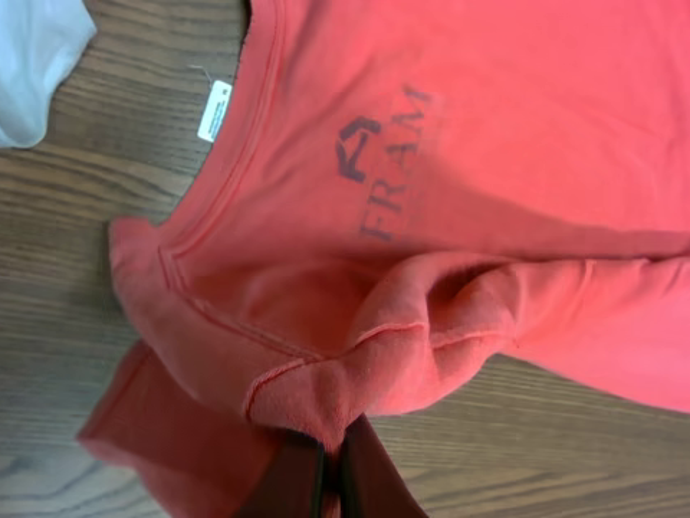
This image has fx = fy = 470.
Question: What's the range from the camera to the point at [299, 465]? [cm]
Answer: 6.7 cm

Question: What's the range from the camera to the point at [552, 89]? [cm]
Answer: 31.7 cm

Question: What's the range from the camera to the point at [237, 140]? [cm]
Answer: 25.2 cm

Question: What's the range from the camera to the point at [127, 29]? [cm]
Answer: 23.1 cm

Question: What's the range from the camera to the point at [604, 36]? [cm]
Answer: 32.7 cm

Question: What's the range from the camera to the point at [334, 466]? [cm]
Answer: 7.6 cm

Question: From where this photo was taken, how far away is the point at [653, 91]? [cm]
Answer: 34.7 cm

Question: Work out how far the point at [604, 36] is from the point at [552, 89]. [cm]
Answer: 5.8 cm

